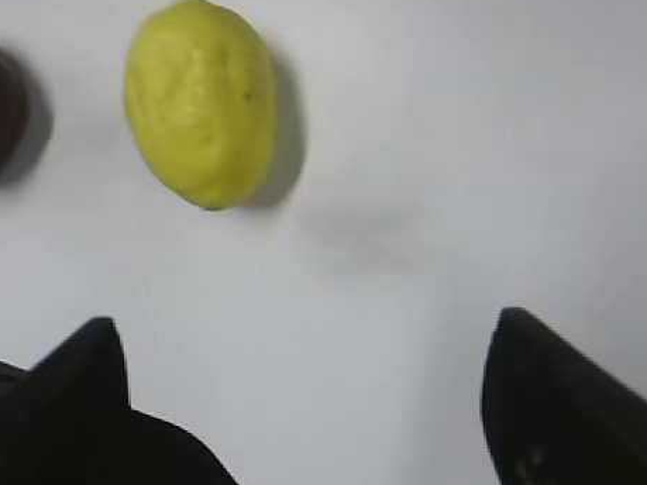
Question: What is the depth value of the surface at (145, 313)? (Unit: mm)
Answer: approximately 344 mm

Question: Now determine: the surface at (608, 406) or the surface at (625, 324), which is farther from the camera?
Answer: the surface at (625, 324)

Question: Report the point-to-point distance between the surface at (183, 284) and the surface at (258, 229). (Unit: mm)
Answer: approximately 47 mm

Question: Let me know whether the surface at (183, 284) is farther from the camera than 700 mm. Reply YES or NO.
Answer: NO

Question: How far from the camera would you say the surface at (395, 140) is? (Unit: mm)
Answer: approximately 309 mm

